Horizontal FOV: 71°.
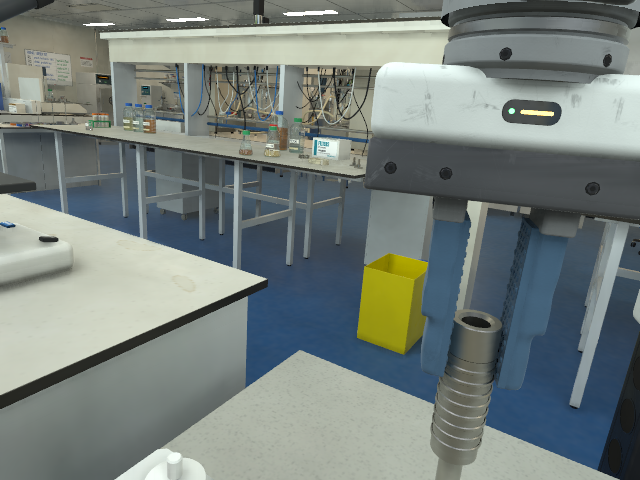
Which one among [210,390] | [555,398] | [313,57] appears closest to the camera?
[210,390]

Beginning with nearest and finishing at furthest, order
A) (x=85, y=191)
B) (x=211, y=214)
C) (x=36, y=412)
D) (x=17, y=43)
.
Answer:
1. (x=36, y=412)
2. (x=211, y=214)
3. (x=85, y=191)
4. (x=17, y=43)

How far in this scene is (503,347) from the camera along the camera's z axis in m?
0.198

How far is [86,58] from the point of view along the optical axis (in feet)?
34.833

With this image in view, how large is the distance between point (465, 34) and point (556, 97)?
39 millimetres

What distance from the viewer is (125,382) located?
22.87 inches

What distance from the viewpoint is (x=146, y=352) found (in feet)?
1.969

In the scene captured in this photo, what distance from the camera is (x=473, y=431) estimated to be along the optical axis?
0.209 metres

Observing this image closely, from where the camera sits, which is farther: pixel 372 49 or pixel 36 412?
pixel 372 49

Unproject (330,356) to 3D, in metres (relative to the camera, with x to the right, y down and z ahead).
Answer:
(0.053, 0.590, 2.255)

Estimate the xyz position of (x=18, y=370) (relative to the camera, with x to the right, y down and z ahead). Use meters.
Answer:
(-0.332, 0.144, 0.490)

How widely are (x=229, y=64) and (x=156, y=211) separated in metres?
2.060

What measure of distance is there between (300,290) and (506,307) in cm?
286.2

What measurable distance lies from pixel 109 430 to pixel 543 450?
559 mm

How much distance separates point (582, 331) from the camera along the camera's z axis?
2.445m

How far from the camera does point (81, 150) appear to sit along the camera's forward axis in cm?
571.6

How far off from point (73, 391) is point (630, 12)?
1.953ft

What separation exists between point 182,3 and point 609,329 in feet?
23.674

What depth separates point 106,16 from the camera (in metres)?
8.737

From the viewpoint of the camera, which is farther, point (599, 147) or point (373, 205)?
point (373, 205)

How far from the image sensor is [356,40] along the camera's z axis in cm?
277.8

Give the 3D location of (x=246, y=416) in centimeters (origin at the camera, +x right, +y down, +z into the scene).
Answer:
(-9.8, 23.5, 59.3)

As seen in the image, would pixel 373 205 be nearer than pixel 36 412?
No
